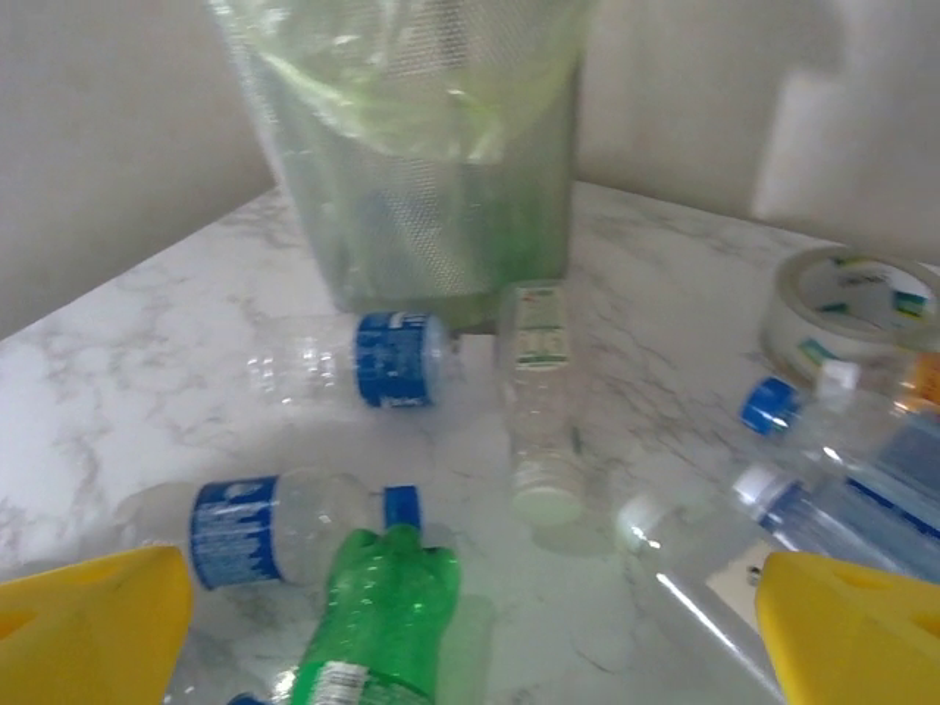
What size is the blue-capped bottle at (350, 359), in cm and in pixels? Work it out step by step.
True size: about 13.1 cm
Endpoints: (250, 359), (450, 359)
Size in pixels = 450 - 250 = 200 px
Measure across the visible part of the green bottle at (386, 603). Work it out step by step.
True size: about 5.6 cm
Endpoints: (330, 591), (450, 618)
Size in pixels = sqrt((450 - 330)^2 + (618 - 591)^2) = 123 px
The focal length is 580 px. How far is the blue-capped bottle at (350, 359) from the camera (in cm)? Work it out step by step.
Distance = focal length * true size / size in pixels = 580 * 13.1 / 200 = 38.0 cm
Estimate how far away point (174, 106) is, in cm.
63.3
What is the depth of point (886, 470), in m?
0.266
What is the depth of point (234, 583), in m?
0.290
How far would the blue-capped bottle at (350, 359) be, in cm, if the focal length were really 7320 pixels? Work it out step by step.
Distance = focal length * true size / size in pixels = 7320 * 13.1 / 200 = 479.5 cm
